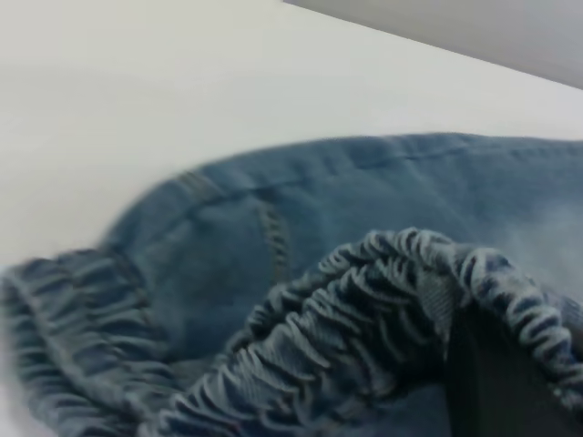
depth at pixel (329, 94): 0.35 m
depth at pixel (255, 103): 0.31 m
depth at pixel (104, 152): 0.25 m
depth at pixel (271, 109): 0.32 m
